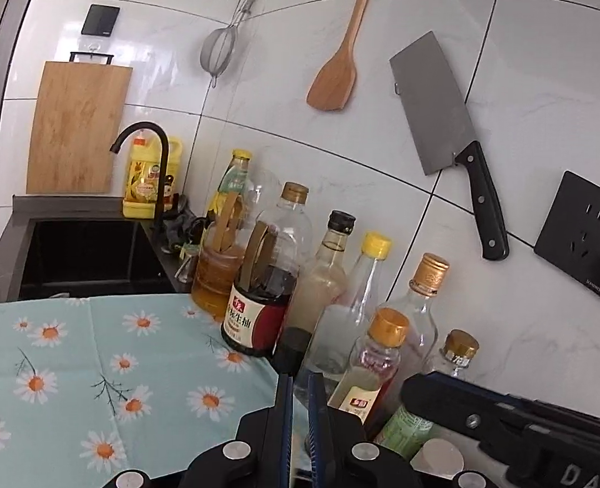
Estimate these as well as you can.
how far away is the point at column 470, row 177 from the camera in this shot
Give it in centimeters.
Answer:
32.4 cm from the camera.
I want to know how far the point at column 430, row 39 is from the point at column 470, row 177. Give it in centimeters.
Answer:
It's about 19.3 cm.
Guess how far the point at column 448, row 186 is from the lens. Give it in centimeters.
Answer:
Looks like 36.4 cm.
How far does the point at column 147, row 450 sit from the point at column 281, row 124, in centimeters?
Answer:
56.9 cm
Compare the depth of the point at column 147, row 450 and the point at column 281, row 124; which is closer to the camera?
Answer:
The point at column 147, row 450 is the nearer one.
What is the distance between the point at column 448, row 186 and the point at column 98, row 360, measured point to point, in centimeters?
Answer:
About 49.1 cm, straight-line.
